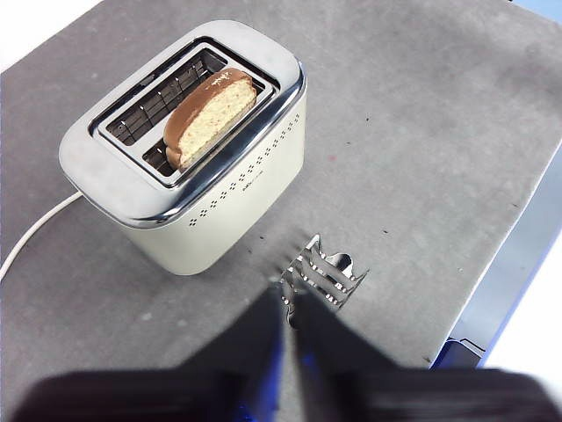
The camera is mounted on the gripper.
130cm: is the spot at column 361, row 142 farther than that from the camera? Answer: Nope
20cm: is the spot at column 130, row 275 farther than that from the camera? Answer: Yep
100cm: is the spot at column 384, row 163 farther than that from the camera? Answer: Nope
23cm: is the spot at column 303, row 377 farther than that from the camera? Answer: Nope
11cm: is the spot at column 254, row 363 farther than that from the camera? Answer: Nope
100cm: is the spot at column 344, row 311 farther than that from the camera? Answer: Nope
